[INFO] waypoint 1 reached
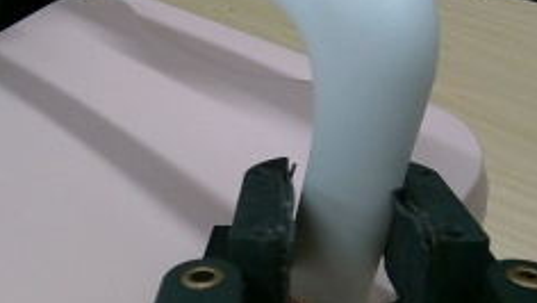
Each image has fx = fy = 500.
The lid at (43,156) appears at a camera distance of 171 millimeters.
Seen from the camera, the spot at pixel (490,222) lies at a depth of 290 millimeters.
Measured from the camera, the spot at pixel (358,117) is 80 millimeters away.
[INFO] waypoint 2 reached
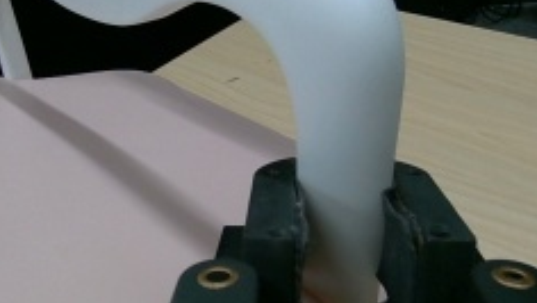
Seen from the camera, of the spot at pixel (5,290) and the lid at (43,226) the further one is the lid at (43,226).
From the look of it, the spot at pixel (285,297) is 72 millimeters from the camera.
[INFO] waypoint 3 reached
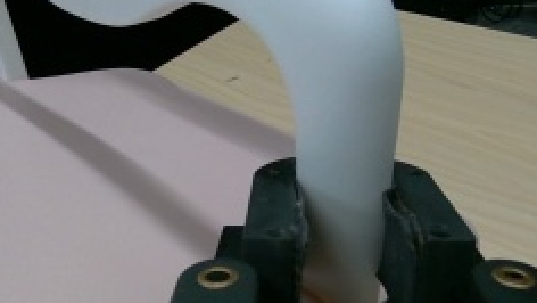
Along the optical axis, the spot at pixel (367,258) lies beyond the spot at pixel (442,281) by 20 millimeters.
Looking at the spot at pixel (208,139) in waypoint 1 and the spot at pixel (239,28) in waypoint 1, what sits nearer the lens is the spot at pixel (208,139) in waypoint 1.
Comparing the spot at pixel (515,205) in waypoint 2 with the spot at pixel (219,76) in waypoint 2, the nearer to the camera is the spot at pixel (515,205) in waypoint 2.
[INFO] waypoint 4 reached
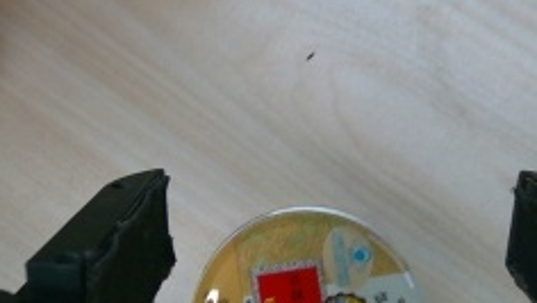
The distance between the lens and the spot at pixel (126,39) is 180 millimeters.
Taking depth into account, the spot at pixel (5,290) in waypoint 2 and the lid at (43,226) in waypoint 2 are 30 millimeters apart.
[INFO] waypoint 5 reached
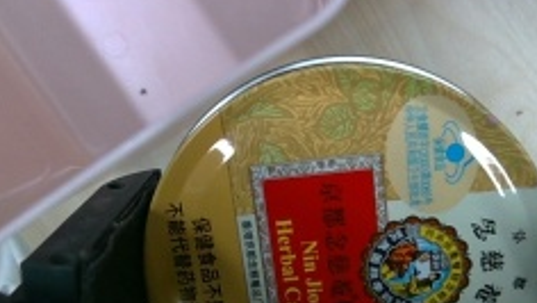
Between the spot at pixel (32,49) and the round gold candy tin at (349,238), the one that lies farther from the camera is the spot at pixel (32,49).
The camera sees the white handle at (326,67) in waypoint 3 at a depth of 80 millimeters.
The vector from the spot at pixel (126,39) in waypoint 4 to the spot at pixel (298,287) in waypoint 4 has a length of 106 millimeters.
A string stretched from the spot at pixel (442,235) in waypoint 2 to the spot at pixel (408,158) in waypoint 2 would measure 348 millimeters.
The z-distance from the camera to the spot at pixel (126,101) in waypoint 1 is 189 millimeters.
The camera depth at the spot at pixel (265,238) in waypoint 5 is 72 millimeters.
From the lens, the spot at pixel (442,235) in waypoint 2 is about 72 millimeters away.
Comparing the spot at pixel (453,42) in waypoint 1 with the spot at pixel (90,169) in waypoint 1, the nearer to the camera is the spot at pixel (90,169) in waypoint 1.
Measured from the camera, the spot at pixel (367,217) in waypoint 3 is 90 millimeters away.
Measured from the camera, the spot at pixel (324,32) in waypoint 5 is 246 millimeters away.
